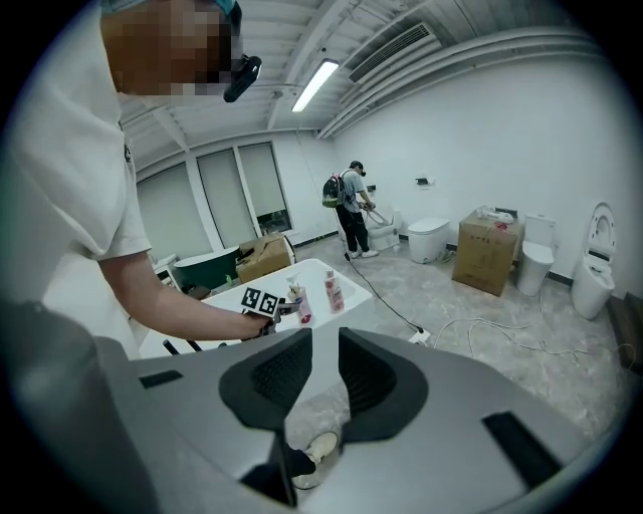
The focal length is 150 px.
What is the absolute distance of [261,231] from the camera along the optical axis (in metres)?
3.332

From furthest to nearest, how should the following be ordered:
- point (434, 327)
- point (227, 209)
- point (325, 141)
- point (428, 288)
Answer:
point (325, 141), point (227, 209), point (428, 288), point (434, 327)

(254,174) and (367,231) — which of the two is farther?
(254,174)

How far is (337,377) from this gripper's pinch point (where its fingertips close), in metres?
0.974

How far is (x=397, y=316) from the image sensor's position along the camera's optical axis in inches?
47.81

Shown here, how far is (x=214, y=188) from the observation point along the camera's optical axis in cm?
261.4

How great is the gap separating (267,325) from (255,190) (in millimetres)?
3396

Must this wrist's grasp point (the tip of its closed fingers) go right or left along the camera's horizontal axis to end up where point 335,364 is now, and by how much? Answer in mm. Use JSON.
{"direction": "right", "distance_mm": 66}

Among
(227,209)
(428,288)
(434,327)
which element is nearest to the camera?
(434,327)

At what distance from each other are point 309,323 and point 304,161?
3.670 m

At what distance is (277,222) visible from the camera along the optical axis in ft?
11.391

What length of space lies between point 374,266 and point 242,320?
1974 millimetres

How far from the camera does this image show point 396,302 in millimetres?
1372

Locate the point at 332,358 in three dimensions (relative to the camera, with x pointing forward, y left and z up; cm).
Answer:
(71.2, -4.0, -53.4)

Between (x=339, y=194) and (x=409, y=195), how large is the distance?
4.349ft

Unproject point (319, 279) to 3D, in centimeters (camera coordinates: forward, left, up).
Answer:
(117.8, 3.4, -17.7)

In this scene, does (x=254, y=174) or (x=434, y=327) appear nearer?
(x=434, y=327)

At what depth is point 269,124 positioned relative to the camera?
2.324 meters

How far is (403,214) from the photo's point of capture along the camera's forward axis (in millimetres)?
2555

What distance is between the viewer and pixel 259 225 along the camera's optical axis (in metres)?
3.287

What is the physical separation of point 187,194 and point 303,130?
2948 millimetres

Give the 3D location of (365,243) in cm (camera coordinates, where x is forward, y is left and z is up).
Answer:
(233.4, -63.7, 21.2)

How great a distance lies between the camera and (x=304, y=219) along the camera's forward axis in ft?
11.878

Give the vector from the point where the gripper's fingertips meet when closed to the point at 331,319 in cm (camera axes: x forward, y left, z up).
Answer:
(52.5, -3.6, -21.9)

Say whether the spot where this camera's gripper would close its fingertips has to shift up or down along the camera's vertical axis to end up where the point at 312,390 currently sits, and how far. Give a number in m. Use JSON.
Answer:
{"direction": "down", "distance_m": 0.726}

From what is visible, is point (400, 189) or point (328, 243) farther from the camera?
point (328, 243)

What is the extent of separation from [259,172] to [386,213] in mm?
2775
